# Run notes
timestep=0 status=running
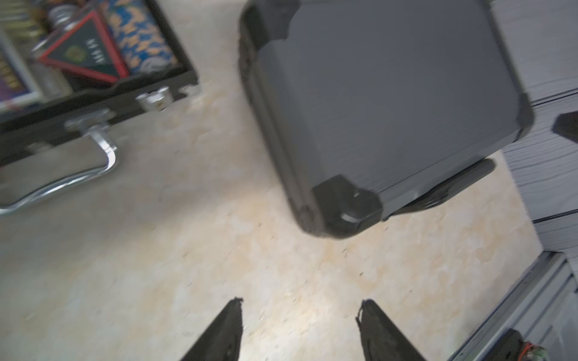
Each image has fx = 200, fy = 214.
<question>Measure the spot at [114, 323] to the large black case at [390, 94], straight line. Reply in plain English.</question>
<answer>I get 31.4 centimetres.</answer>
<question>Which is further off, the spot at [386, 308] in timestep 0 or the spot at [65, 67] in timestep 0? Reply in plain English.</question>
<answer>The spot at [386, 308] in timestep 0, I'd say.</answer>
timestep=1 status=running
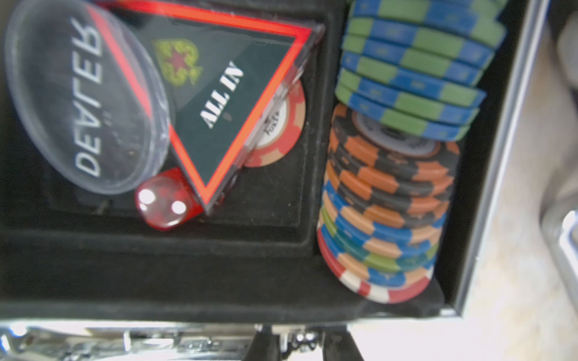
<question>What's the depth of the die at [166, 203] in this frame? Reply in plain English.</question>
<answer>7.7 centimetres.</answer>
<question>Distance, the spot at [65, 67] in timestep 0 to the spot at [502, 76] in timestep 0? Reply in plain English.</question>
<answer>Approximately 44.0 centimetres.</answer>
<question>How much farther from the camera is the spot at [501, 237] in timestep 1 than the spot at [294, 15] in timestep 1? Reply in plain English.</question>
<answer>Close to 2.5 centimetres.</answer>
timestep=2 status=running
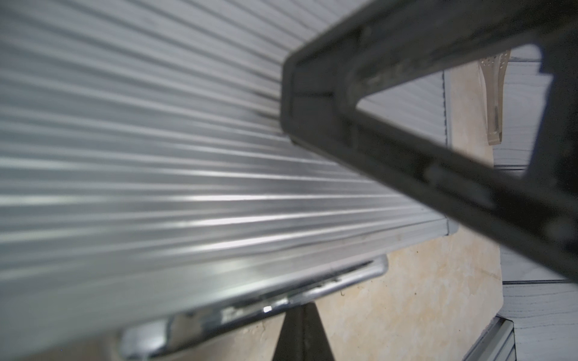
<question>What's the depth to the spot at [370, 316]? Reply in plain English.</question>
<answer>Approximately 16.1 centimetres.</answer>
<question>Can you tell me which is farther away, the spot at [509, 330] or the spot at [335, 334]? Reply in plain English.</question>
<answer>Probably the spot at [509, 330].</answer>
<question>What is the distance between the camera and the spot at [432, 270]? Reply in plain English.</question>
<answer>The camera is 22.0 centimetres from the spot at [432, 270].</answer>
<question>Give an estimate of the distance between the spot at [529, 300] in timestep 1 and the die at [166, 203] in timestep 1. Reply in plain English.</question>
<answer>Around 18.2 centimetres, point to point.</answer>
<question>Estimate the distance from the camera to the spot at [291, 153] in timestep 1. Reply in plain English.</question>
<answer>The spot at [291, 153] in timestep 1 sits about 8.7 centimetres away.</answer>
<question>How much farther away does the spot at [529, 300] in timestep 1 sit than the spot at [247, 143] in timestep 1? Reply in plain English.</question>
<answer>Close to 2.7 centimetres.</answer>
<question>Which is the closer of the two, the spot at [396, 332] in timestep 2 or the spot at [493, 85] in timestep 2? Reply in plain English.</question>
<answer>The spot at [396, 332] in timestep 2, by the look of it.</answer>
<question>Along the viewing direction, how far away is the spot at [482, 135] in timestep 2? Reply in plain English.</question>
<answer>It's 35.8 centimetres away.</answer>
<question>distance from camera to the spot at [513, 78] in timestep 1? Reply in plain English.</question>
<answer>Approximately 6.3 centimetres.</answer>
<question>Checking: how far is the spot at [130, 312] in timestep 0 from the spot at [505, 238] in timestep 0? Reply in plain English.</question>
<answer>Straight line: 55.5 centimetres.</answer>
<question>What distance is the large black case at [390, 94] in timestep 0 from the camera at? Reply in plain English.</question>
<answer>I'd estimate 18.4 centimetres.</answer>
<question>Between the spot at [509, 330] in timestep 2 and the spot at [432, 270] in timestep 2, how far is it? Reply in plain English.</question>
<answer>Approximately 29.1 centimetres.</answer>
